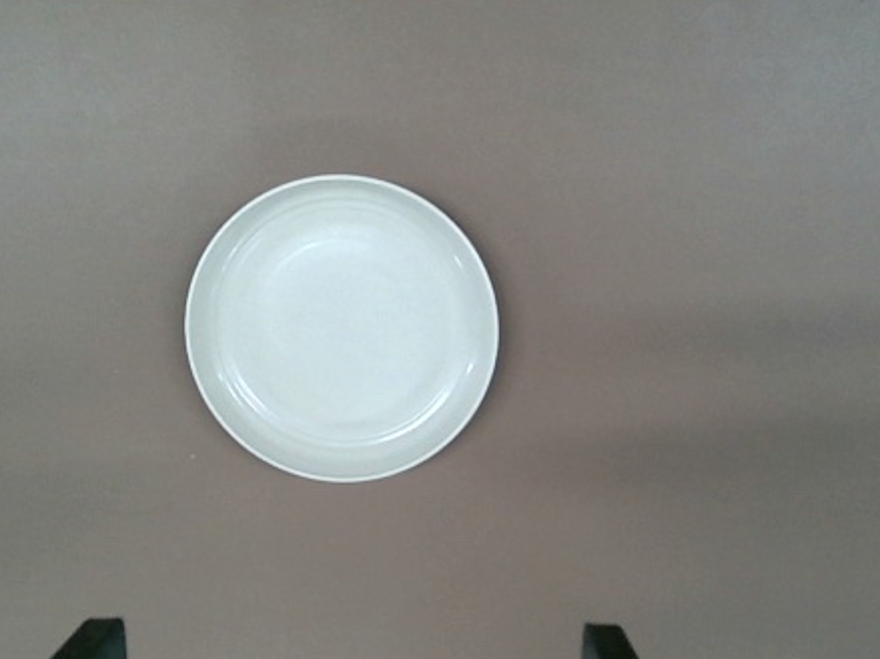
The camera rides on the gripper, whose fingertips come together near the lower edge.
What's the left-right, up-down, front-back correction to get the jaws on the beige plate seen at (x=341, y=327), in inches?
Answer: 1.3 inches left, 1.6 inches up, 14.0 inches forward.
